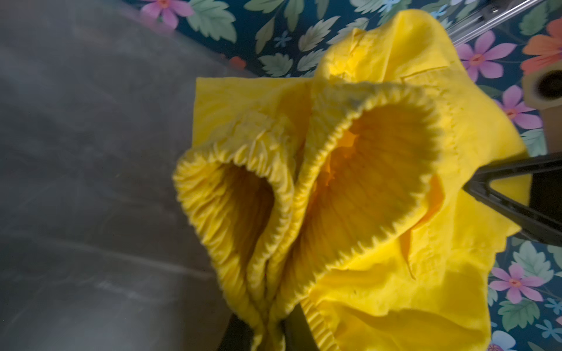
Comparing pixel x=164, y=305 and pixel x=353, y=48, the smaller distance from the camera belongs to pixel x=353, y=48.
Relative to the camera, pixel x=476, y=329 sits at a depth of 15.9 cm.
The camera sees pixel x=116, y=142 at a depth of 14.8 cm.
Pixel x=72, y=301 lies at roughly 10.8 cm from the camera.
